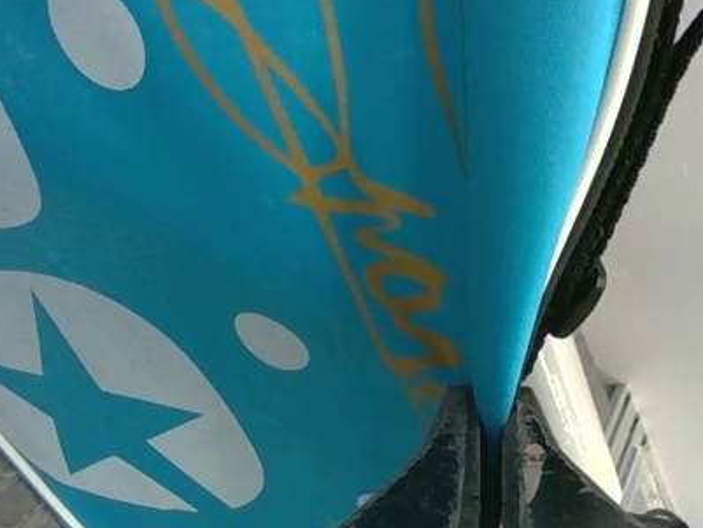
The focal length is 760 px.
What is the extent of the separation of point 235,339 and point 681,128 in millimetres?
549

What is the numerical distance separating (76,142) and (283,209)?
0.130 ft

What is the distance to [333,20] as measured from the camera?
119 mm

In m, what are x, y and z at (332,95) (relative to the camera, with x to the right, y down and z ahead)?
(-0.002, -0.027, 0.126)

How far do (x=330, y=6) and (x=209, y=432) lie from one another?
10.8cm

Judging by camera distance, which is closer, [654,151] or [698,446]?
[654,151]

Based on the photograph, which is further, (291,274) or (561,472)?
(291,274)

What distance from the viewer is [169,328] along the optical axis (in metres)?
0.17

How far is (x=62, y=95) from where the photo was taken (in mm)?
146

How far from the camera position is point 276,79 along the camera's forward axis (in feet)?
0.42

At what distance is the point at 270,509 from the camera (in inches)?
7.70

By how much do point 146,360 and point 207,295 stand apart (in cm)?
2.8

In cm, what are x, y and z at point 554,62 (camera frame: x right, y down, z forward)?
(2.6, -2.6, 9.6)

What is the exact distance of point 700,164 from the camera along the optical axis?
24.11 inches

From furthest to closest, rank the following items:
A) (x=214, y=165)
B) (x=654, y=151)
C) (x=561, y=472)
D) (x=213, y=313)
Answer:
(x=654, y=151)
(x=213, y=313)
(x=214, y=165)
(x=561, y=472)

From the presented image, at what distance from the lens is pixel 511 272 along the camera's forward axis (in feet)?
0.38

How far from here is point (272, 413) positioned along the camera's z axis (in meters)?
0.17

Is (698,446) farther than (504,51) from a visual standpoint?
Yes

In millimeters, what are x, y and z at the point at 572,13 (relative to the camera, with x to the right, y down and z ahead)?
(27, -31, 93)

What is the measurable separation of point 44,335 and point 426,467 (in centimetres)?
11.6

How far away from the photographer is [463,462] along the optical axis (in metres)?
0.10

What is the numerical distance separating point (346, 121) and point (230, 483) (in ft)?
0.35

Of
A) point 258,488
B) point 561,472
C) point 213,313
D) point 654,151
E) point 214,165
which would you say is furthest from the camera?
point 654,151
